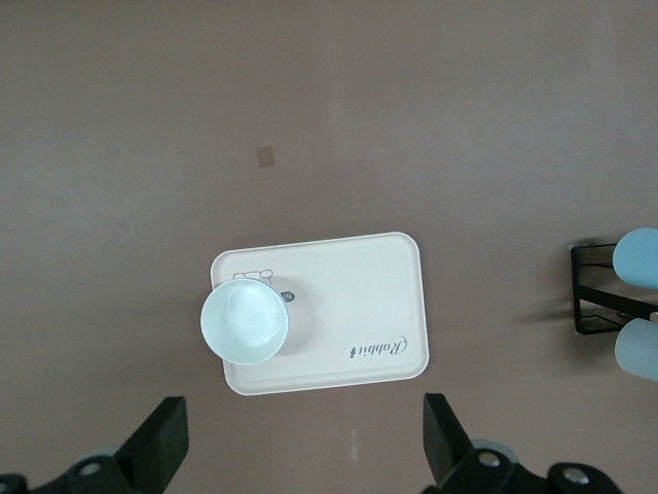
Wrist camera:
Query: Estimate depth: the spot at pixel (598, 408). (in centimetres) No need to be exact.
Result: About 60 centimetres from the camera.
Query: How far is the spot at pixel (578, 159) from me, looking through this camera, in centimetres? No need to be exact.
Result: 57 centimetres from the camera.
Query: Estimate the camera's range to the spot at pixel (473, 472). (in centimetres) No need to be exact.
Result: 10 centimetres, roughly.
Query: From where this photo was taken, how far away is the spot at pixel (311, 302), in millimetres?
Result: About 592 millimetres.
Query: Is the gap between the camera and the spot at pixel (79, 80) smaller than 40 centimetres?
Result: no
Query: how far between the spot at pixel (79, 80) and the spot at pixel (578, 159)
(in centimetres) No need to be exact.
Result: The distance is about 73 centimetres.
